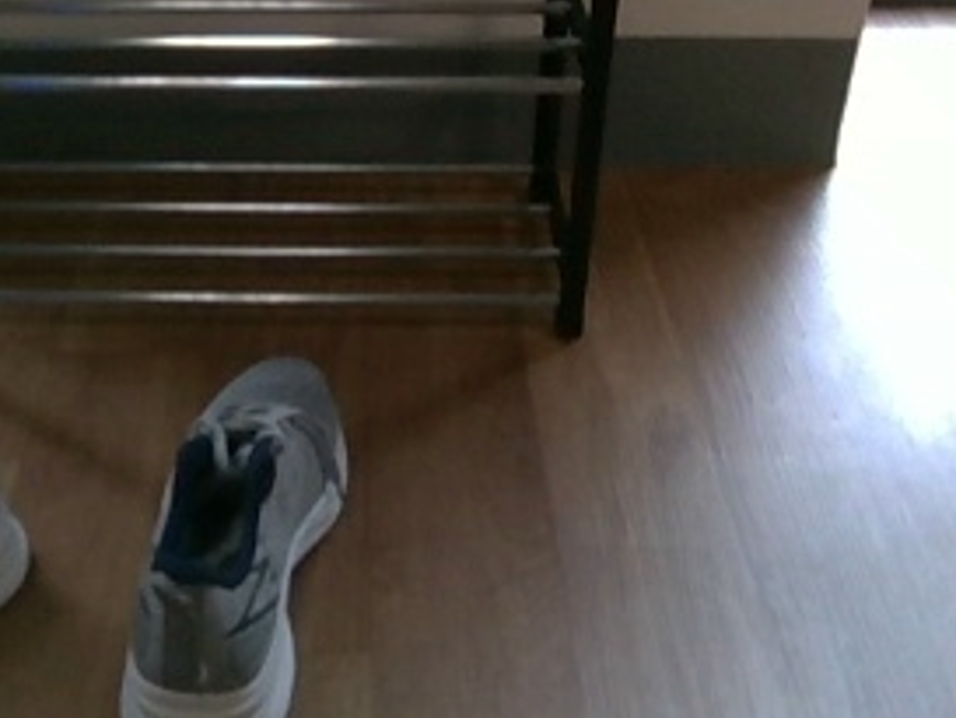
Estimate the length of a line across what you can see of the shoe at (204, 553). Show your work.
True size ≈ 6.9 cm
Endpoints: (156, 541), (288, 575)
Size in the image = √((288 - 156)² + (575 - 541)²) = 136 px
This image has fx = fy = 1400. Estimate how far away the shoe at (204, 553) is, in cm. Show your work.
Distance from the camera = focal length · true size / size in the image = 1400 · 6.9 / 136 = 71.0 cm
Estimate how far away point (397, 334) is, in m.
0.985
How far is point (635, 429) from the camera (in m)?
0.907
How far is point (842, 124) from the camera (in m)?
1.251
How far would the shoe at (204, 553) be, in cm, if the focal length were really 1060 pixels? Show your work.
Distance from the camera = focal length · true size / size in the image = 1060 · 6.9 / 136 = 53.8 cm
